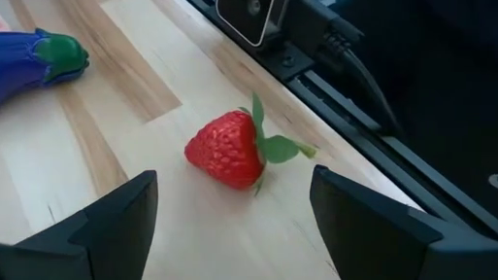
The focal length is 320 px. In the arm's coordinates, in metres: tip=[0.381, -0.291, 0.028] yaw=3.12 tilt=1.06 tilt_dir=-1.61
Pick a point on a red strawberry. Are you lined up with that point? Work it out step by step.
Red strawberry: pixel (227, 148)
Going straight down, the gripper lands at: (225, 223)
Gap right in the image: about 0.000 m
Gap up in the image: about 0.021 m
Image right, in the arm's axes = (cos(yaw), sin(yaw)) = (cos(3.12), sin(3.12)) = (-1.000, 0.022)
Image up, in the arm's axes = (-sin(yaw), cos(yaw)) = (-0.022, -1.000)
Move = gap right * image right + gap up * image up = 0.000 * (-1.000, 0.022) + 0.021 * (-0.022, -1.000) = (0.000, -0.021) m
Goal = tip + move = (0.381, -0.291) + (0.000, -0.021) = (0.381, -0.312) m
Length of the move = sqrt(0.000^2 + (-0.021)^2) = 0.021 m
Lined up (within 0.02 m)? 0.021 >= 0.02, so no
